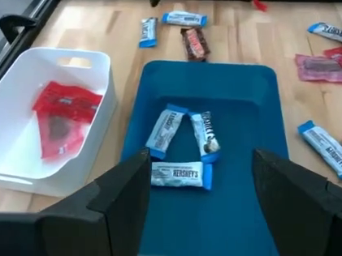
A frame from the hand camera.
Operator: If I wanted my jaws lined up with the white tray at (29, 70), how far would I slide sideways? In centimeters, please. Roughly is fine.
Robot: 23 left
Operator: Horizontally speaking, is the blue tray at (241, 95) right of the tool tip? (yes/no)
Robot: yes
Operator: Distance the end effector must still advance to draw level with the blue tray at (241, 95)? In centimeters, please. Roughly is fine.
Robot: 30
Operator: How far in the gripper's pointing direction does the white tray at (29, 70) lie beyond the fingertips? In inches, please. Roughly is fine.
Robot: 11
